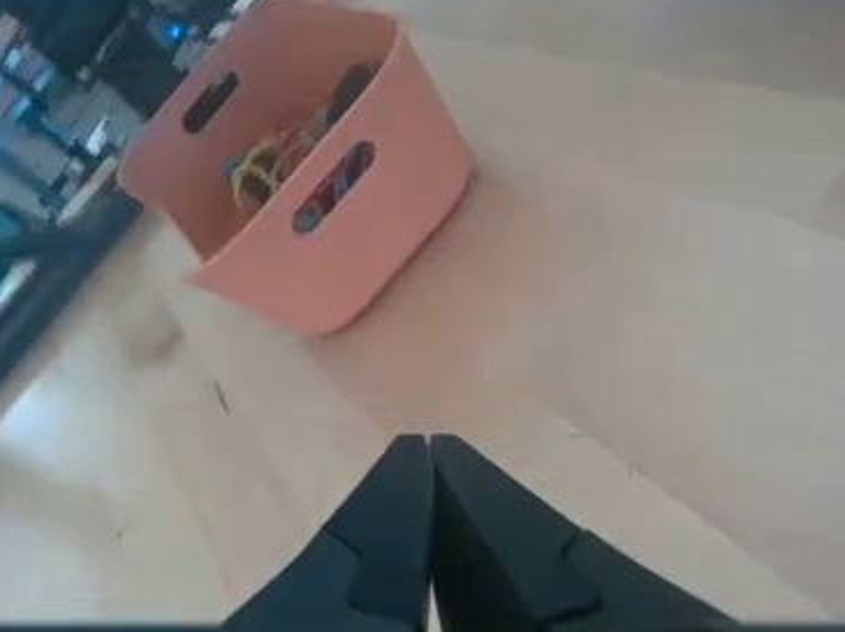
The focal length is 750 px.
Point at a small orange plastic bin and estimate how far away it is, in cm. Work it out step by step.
Pixel: (306, 278)
Edge pixels: (195, 283), (408, 45)
Size in the image = sqrt((408 - 195)**2 + (283 - 45)**2) = 319 px
Real size ~ 12.8 cm
Depth = focal length * real size / size in the image = 750 * 12.8 / 319 = 30.1 cm
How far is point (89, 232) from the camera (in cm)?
61.2
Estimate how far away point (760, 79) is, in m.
0.275
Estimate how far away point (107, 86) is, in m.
0.570
